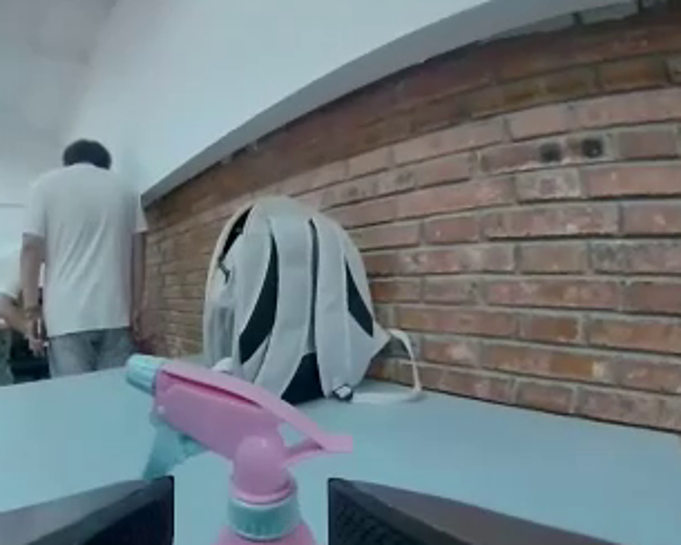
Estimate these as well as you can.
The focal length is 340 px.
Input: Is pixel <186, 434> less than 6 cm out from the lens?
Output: no
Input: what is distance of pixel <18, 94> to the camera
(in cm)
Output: Looks like 219.6 cm.
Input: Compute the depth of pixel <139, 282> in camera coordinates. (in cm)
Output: 119.5 cm.
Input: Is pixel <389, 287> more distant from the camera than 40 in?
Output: no
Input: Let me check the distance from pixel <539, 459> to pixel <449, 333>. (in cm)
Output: The distance is about 30.1 cm.
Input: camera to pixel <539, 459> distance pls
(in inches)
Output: Around 16.2 in.
